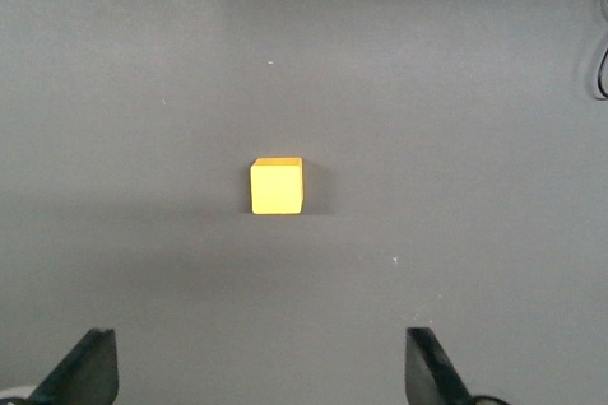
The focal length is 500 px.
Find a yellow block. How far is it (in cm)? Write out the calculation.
Position in the image: (275, 178)
Opposite edges: (251, 185), (302, 185)
Size in pixels = 302 - 251 = 51 px
Real size ≈ 5.1 cm
Depth = focal length · real size / size in pixels = 500 · 5.1 / 51 = 50.0 cm
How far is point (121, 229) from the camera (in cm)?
57.2
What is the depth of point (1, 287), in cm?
59.8
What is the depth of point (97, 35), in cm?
53.0
